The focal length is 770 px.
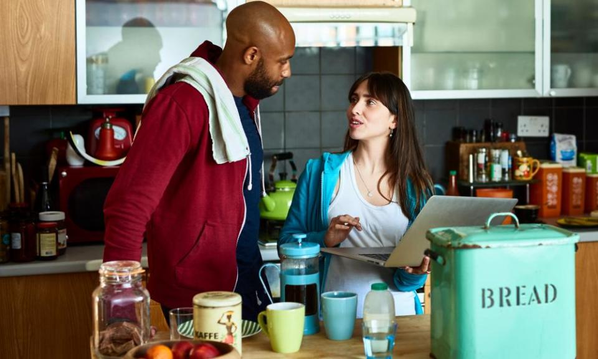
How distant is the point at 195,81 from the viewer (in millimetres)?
1814

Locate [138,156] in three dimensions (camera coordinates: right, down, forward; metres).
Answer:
(-0.35, -0.05, 1.68)

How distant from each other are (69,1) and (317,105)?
3.84ft

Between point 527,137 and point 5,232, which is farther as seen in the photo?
point 527,137

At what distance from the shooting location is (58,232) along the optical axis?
277cm

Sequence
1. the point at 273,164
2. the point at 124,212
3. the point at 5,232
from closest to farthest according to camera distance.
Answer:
the point at 124,212 → the point at 5,232 → the point at 273,164

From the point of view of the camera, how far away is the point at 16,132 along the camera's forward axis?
3170 mm

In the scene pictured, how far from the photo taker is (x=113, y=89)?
300 cm

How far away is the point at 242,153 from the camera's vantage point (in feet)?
6.03

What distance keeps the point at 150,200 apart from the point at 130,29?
1.52 meters

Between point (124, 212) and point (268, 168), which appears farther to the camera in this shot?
point (268, 168)

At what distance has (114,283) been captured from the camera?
135 centimetres

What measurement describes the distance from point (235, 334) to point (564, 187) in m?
2.55

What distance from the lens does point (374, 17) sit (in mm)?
2939

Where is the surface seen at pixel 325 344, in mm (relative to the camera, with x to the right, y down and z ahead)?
(54, 338, 1576)

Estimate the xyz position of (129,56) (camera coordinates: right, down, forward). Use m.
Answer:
(-0.66, -0.48, 3.01)

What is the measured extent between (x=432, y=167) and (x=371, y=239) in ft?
4.94

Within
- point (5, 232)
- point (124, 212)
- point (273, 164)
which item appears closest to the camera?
point (124, 212)

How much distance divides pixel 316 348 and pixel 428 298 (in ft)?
4.85

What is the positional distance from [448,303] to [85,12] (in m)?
2.02

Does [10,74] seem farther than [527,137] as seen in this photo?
No

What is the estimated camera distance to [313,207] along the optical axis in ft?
7.35

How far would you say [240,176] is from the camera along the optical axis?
190 cm
